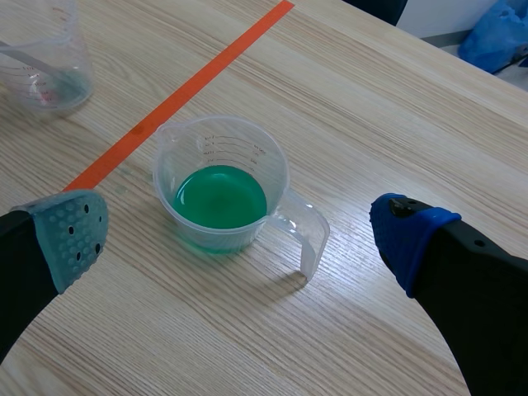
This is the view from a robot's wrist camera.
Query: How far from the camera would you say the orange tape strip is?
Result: 31.3 cm
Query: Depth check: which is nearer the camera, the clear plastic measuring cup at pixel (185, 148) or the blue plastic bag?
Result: The clear plastic measuring cup
